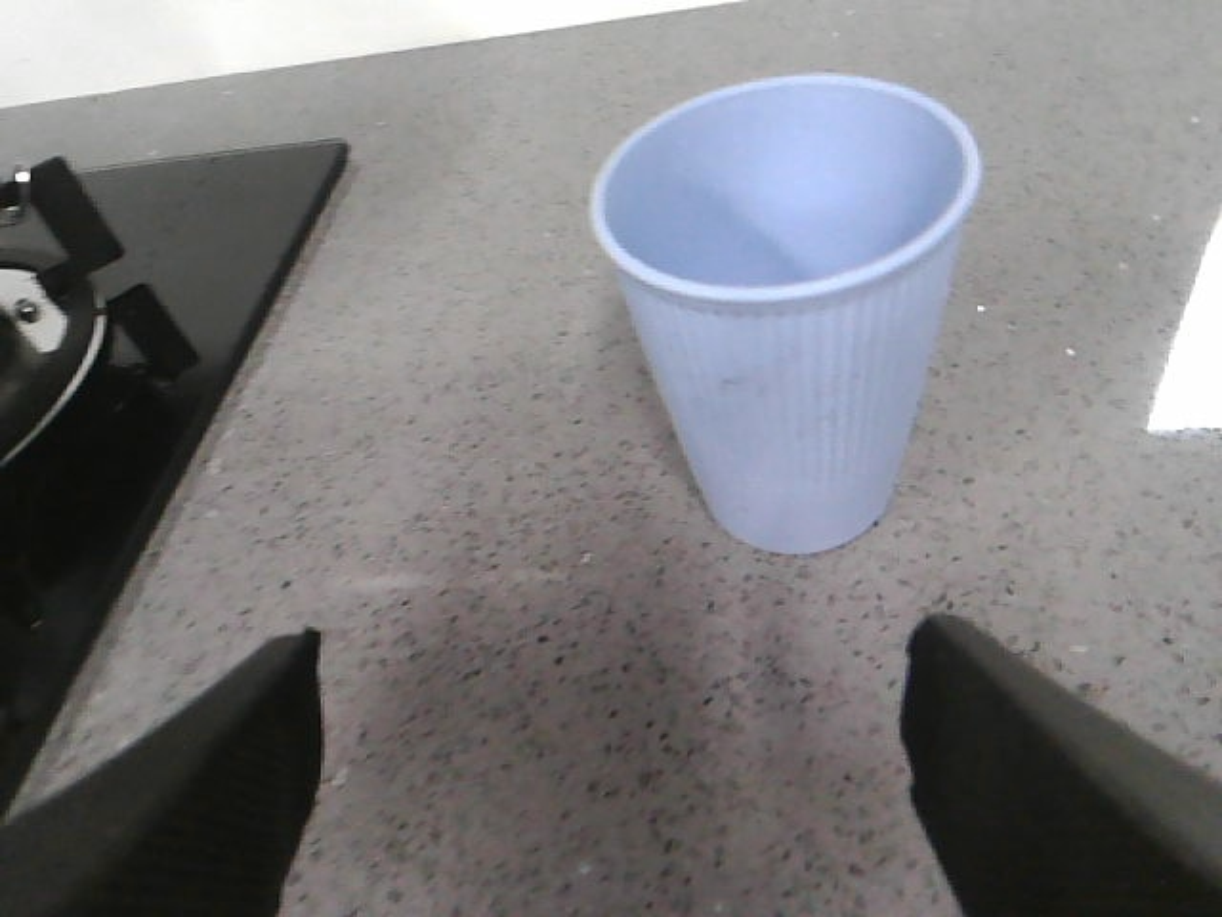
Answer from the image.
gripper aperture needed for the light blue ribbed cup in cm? 7.4
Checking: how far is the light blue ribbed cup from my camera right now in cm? 24.7
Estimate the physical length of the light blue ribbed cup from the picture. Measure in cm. 10.8
